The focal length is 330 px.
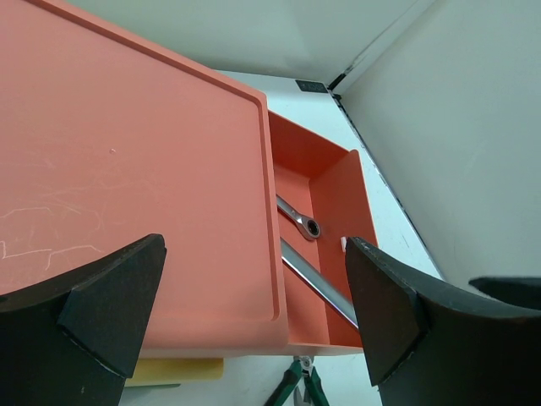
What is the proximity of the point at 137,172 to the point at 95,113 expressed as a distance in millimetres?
38

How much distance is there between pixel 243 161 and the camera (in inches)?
8.70

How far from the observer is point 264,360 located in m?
0.406

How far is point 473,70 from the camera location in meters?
0.698

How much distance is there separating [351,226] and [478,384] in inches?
9.92

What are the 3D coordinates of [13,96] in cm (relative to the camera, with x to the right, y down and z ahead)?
(-11.6, -5.1, 15.2)

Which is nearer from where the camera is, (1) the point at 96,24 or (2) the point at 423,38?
(1) the point at 96,24

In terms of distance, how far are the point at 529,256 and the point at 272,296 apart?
753mm

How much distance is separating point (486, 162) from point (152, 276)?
0.796 m

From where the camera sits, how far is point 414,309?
0.080 metres

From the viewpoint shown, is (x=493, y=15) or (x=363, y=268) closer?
(x=363, y=268)

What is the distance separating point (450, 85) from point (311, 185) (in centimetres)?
57.7

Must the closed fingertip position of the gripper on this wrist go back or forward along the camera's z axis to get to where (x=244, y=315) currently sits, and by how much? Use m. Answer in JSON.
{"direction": "forward", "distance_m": 0.024}

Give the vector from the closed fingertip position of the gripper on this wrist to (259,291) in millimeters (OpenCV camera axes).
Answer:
(3, 31, 36)

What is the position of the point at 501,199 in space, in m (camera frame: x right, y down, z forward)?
(0.513, -0.015, 0.709)

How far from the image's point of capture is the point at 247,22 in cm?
55.2

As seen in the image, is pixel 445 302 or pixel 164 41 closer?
pixel 445 302

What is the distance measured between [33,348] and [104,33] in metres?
0.188

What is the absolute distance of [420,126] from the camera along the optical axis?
800mm

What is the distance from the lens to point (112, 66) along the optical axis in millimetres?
191

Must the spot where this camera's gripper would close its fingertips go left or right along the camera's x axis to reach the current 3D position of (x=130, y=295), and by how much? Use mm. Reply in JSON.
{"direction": "left", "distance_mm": 41}

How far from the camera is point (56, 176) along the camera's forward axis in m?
0.149

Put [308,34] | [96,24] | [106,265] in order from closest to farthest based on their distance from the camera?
[106,265], [96,24], [308,34]

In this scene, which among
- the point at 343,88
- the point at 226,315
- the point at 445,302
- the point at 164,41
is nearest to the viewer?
the point at 445,302

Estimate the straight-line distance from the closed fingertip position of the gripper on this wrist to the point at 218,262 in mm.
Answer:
37

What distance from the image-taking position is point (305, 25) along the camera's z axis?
62.5cm

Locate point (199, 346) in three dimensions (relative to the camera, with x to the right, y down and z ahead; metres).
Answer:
(-0.030, 0.065, 0.152)
